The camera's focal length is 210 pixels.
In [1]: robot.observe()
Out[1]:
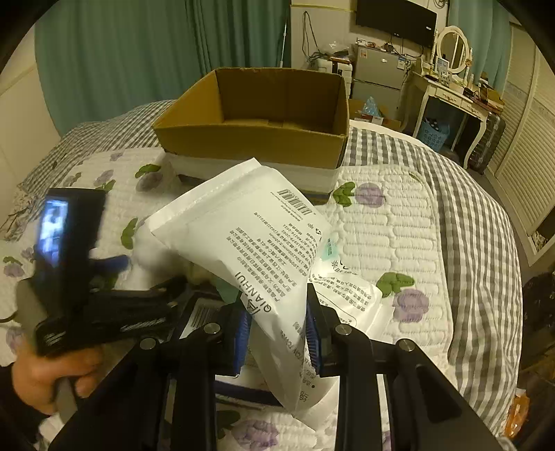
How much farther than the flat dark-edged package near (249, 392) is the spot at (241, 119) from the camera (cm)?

21.6

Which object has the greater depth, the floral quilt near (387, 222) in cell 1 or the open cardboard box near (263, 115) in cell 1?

open cardboard box

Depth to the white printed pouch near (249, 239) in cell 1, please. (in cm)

11.4

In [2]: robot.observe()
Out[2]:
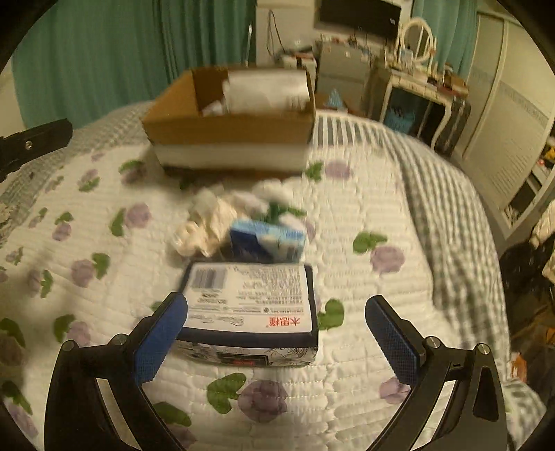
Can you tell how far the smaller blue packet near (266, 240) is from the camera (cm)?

19.5

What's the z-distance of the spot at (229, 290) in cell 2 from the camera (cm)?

16.0

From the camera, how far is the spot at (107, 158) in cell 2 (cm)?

30.6

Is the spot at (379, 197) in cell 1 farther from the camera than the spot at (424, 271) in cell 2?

yes

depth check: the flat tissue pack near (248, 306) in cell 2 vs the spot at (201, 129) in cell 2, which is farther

spot at (201, 129) in cell 2

